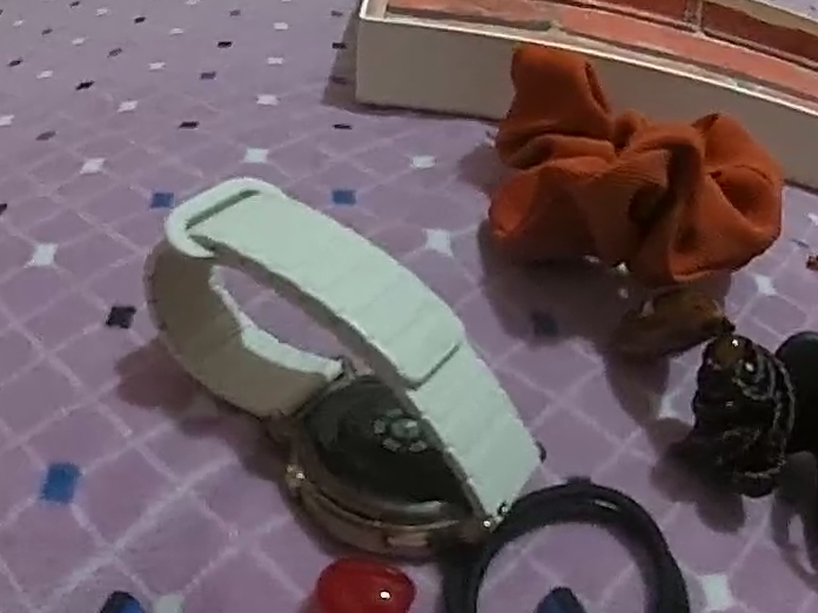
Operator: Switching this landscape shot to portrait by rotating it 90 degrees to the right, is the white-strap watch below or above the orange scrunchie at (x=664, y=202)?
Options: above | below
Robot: above
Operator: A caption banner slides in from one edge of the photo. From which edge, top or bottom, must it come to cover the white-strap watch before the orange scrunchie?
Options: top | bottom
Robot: bottom
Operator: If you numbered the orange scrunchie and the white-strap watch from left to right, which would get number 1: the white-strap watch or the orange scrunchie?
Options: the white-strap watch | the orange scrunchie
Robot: the white-strap watch
